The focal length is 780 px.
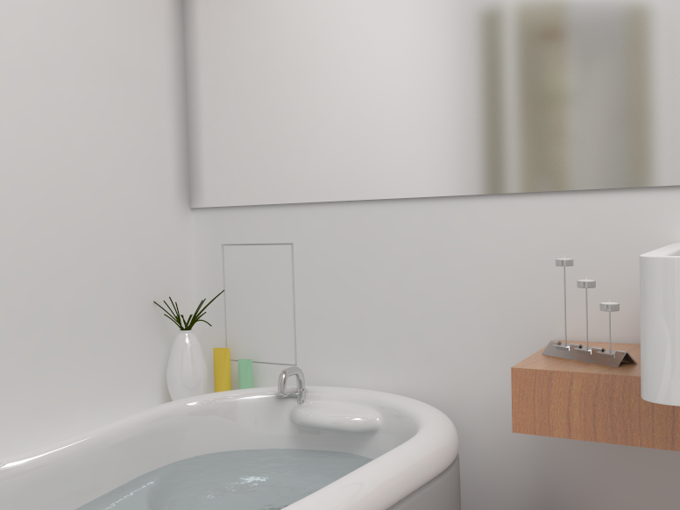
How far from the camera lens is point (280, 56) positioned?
2.07 metres

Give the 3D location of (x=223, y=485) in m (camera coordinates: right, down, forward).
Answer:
(-0.25, 0.49, 1.64)

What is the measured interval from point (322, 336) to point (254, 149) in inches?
21.4

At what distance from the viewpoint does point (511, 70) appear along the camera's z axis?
1784 millimetres

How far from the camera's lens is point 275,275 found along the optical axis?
2.13 m

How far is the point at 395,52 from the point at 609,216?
64 centimetres

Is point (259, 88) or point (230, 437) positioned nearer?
point (230, 437)

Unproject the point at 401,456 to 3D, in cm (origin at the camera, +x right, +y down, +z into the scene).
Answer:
(11, 36, 140)

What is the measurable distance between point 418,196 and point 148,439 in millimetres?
854

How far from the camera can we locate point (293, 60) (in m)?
2.05

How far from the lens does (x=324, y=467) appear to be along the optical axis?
1772mm

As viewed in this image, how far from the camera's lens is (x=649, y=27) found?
1.64 m

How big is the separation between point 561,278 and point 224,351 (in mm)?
949

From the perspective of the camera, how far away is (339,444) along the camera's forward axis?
190cm

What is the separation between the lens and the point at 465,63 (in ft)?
6.02

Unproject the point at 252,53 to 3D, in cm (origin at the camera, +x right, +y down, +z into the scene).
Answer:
(-24, -55, 212)

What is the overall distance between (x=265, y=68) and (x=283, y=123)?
0.16m

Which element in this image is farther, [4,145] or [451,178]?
[451,178]

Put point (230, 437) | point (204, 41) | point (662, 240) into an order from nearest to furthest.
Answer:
point (662, 240) → point (230, 437) → point (204, 41)

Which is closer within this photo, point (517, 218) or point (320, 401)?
point (517, 218)

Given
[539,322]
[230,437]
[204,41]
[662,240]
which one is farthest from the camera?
[204,41]

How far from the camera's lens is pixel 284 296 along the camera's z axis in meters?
2.12

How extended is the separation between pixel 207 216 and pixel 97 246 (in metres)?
0.39
